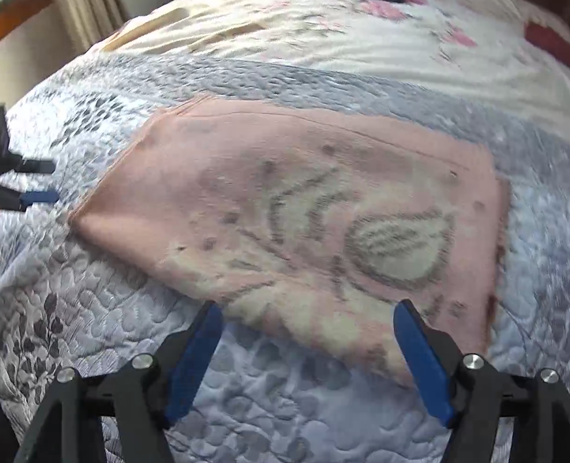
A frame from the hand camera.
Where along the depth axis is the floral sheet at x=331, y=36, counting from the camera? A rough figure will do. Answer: 0.53 metres
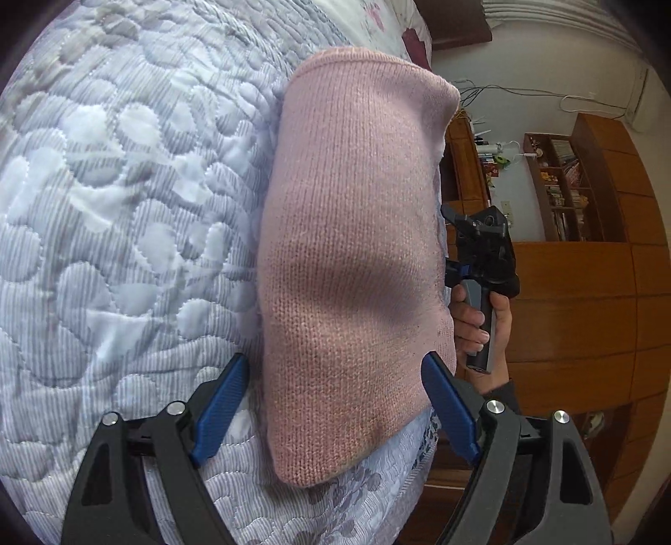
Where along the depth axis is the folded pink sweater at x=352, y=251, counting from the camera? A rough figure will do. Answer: 0.11 metres
